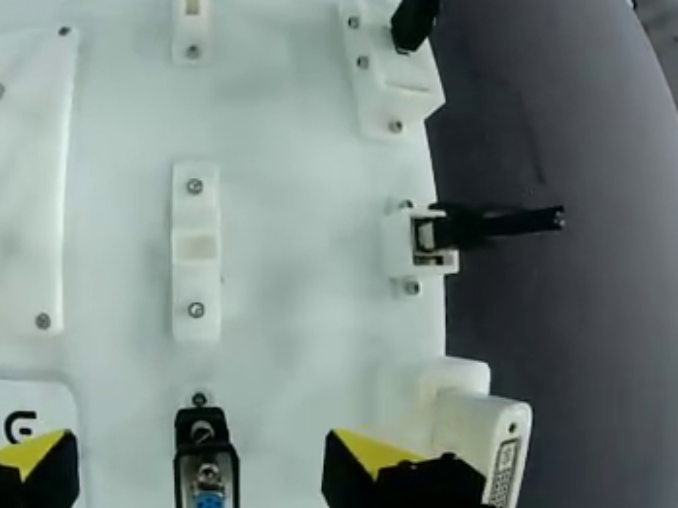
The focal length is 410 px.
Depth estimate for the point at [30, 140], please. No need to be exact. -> About 11 cm
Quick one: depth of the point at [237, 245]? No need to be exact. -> About 13 cm
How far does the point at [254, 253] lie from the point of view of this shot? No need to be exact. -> About 13 cm
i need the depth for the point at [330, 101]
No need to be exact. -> About 15 cm
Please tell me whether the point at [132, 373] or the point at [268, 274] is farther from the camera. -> The point at [268, 274]
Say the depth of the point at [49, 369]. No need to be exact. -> About 10 cm
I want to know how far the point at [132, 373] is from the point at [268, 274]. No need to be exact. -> About 6 cm
